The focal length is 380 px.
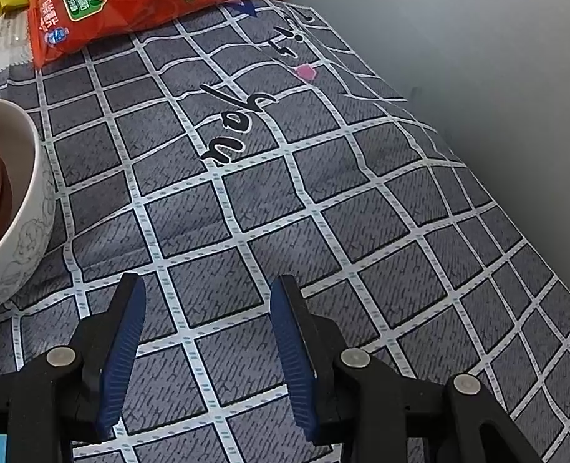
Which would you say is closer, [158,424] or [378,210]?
[158,424]

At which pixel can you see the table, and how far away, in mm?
(325, 199), 212 mm

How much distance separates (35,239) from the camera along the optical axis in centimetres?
14.0

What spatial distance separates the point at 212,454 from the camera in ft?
0.48

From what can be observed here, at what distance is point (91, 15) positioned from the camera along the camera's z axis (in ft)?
0.74

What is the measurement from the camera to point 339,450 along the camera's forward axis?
0.499 ft

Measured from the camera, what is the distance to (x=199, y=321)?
0.17 metres

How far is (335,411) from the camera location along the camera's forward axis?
0.243 feet

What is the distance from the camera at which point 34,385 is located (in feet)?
0.20

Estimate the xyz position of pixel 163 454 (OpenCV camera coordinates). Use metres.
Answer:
(-0.047, 0.099, 0.141)

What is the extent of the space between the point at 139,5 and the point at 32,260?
211mm

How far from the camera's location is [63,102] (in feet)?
0.74

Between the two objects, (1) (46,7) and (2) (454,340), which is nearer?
(2) (454,340)

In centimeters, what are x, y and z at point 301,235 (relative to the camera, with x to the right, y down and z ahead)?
(0.9, 0.2, 20.0)

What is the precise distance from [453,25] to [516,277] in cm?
21.8

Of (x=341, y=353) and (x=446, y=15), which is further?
(x=446, y=15)

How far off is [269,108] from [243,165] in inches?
1.84

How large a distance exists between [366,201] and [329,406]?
149mm
